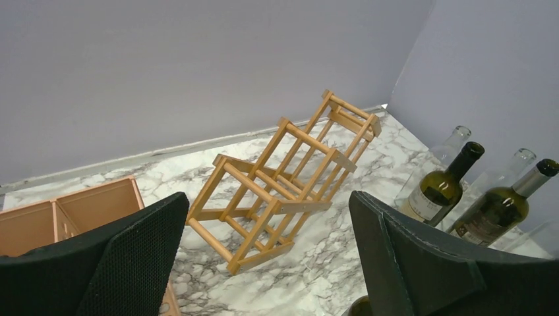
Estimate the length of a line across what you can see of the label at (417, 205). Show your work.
Actual size ~ 5.5 cm
Opposite edges: (408, 198), (432, 217)
Size in the image = sqrt((432 - 408)**2 + (217 - 198)**2) = 31 px
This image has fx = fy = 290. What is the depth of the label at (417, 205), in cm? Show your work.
Distance = focal length * actual size / size in the image = 290 * 5.5 / 31 = 51.5 cm
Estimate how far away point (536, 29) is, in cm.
65.5
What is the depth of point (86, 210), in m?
0.34
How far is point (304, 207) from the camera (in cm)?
49.4
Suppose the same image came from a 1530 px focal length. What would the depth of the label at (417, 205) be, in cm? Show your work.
Distance = focal length * actual size / size in the image = 1530 * 5.5 / 31 = 271.5 cm
